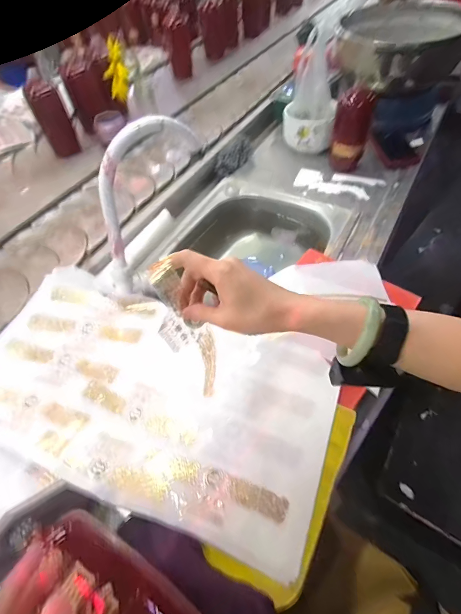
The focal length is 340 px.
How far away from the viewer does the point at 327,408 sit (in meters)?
0.461

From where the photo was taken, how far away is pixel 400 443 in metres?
0.811

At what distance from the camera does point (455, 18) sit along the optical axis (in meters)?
0.877

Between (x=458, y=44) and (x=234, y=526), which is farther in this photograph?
(x=458, y=44)

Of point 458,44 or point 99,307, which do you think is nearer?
point 99,307

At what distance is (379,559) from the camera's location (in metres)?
0.457

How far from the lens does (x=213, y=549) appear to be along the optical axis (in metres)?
0.375

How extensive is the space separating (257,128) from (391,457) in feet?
3.052

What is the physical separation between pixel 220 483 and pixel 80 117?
39.98 inches

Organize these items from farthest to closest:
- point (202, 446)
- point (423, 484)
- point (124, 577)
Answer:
point (423, 484) > point (202, 446) > point (124, 577)

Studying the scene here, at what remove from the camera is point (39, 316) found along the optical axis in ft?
1.904

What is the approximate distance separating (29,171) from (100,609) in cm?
96.2

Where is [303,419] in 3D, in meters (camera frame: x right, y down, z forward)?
(0.099, 0.153, 0.457)

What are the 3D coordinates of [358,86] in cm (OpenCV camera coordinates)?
(27.2, -46.9, 71.6)

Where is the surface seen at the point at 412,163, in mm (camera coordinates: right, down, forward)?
(458, -360, 847)

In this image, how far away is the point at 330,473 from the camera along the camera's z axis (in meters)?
0.424

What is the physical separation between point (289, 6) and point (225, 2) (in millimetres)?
605

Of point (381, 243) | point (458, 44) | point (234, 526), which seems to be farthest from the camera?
point (458, 44)

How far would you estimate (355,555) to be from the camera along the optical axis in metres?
0.459

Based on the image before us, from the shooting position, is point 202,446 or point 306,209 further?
point 306,209

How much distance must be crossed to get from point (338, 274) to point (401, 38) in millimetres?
955

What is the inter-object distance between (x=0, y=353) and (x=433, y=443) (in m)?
0.935

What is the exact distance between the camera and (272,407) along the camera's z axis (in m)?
0.470
